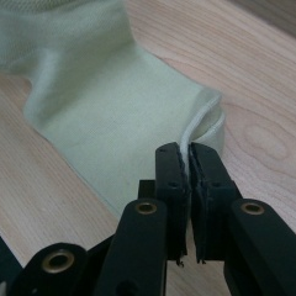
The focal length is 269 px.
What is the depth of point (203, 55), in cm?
15.7
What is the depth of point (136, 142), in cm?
13.1
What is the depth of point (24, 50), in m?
0.15
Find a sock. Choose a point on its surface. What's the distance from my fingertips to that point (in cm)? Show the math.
Where the fingertips would meet: at (182, 163), depth ~ 11.2 cm
Sock: at (104, 92), depth ~ 15.0 cm
Forward = object depth - fingertip depth = 15.0 - 11.2 = 3.8 cm
Right of the fingertips ~ -4.1 cm
Down from the fingertips ~ -3.7 cm
Straight-line distance = sqrt(forward**2 + right**2 + down**2) = sqrt(3.8**2 + (-4.1)**2 + (-3.7)**2) = 6.7 cm
